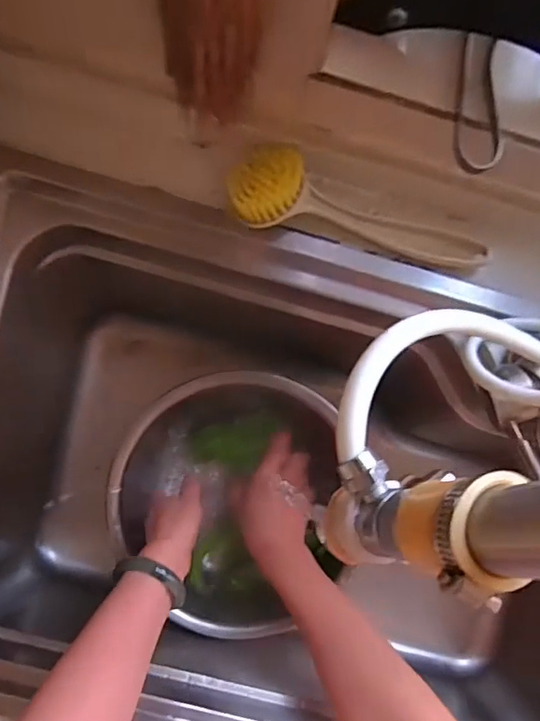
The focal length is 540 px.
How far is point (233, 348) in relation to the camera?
27.69 inches

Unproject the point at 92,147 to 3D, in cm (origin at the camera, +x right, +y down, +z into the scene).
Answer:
(-15.7, -17.3, 51.5)

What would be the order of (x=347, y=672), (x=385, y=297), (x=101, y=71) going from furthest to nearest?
(x=385, y=297)
(x=101, y=71)
(x=347, y=672)

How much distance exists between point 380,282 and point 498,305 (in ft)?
0.312

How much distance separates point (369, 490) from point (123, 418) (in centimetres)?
52.5

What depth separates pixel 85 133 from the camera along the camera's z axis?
508mm

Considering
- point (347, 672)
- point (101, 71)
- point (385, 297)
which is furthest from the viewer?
point (385, 297)

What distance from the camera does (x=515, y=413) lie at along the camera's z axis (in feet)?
1.277

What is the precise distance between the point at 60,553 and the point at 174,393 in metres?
0.240

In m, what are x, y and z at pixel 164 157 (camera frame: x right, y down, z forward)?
(-0.102, -0.177, 0.555)

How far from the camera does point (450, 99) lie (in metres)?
0.394

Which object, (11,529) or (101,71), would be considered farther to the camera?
(11,529)

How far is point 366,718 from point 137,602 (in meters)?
0.193

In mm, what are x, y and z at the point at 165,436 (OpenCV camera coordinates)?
(-123, 95, 609)

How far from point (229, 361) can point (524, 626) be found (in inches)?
18.65

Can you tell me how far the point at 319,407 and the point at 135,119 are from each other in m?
0.313

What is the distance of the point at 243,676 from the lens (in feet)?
1.711

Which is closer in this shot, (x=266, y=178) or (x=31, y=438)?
(x=266, y=178)

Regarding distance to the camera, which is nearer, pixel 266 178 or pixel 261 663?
pixel 266 178

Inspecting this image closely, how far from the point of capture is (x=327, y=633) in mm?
398

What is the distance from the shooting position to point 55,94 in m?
0.483

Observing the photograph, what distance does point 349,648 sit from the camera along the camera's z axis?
15.06 inches

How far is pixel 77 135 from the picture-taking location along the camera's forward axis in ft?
1.655
